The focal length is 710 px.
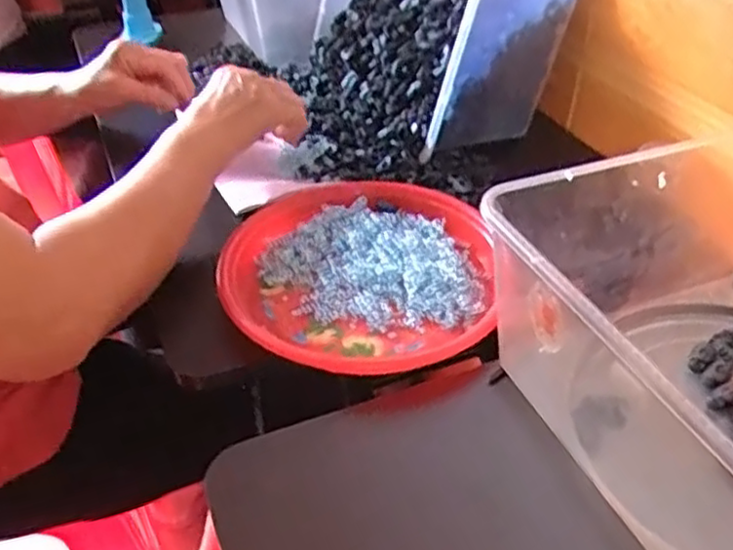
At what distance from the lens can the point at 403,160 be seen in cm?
73.0

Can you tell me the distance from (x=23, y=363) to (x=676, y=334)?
489 mm

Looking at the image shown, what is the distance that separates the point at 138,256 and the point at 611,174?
0.349 m

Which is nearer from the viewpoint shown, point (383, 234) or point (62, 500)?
point (383, 234)

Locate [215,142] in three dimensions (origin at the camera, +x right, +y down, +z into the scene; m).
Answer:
(-0.144, -0.127, 0.677)

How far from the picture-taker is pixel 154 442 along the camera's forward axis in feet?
2.180

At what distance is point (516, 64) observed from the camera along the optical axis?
0.749 meters

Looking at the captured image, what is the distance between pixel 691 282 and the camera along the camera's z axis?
0.587 metres

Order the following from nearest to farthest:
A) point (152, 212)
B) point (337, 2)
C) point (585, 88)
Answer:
point (152, 212) → point (585, 88) → point (337, 2)

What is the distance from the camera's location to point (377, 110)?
79.0 cm

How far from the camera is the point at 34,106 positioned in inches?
32.67

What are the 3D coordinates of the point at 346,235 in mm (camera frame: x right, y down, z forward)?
(-18, -36, 637)

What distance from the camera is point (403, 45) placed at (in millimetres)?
814

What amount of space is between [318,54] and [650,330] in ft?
1.898

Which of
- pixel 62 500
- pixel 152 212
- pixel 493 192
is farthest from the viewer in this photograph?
pixel 62 500

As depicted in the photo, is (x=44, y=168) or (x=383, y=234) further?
(x=44, y=168)

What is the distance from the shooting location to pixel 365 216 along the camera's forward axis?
2.174ft

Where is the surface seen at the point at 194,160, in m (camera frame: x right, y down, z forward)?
(-0.154, -0.103, 0.634)

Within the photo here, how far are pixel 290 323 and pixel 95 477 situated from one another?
27.9 centimetres

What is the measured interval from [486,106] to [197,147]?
31.4 centimetres

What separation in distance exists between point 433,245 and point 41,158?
1171 millimetres

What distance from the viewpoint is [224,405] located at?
25.51 inches

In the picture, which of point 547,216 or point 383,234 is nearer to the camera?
point 547,216
